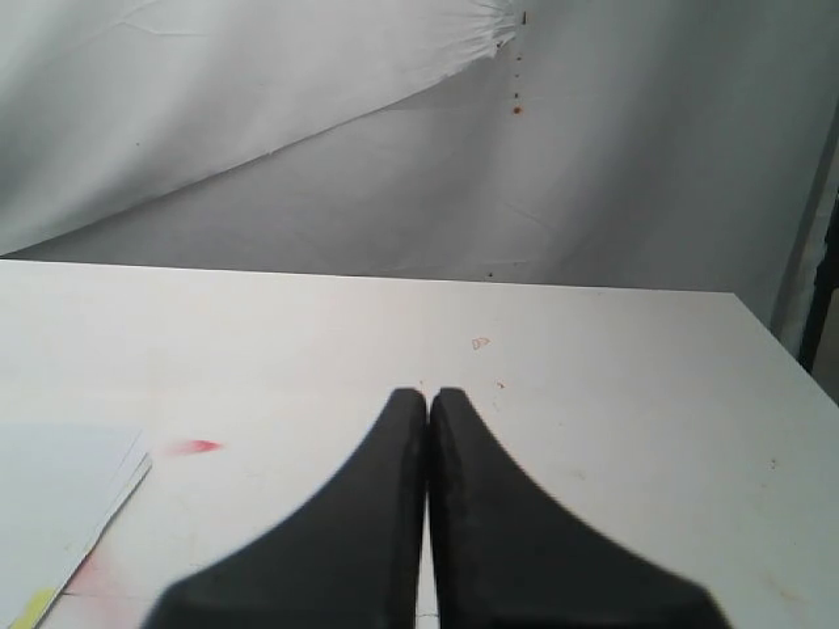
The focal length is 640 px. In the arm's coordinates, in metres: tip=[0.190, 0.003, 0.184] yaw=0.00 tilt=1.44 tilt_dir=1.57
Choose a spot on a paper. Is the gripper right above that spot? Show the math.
Paper: pixel (68, 477)
Where the gripper would land: below the image
Error right in the image ~ -0.204 m
Error up in the image ~ 0.207 m
Image right, in the arm's axes = (cos(yaw), sin(yaw)) = (cos(0.00), sin(0.00)) = (1.000, 0.000)
Image up, in the arm's axes = (-sin(yaw), cos(yaw)) = (0.000, 1.000)
Move = error right * image right + error up * image up = -0.204 * (1.000, 0.000) + 0.207 * (0.000, 1.000) = (-0.204, 0.207) m
Goal = tip + move = (0.190, 0.003) + (-0.204, 0.207) = (-0.014, 0.210) m
Length of the move = sqrt((-0.204)**2 + 0.207**2) = 0.291 m
Lined up (within 0.02 m)? 0.291 >= 0.02, so no
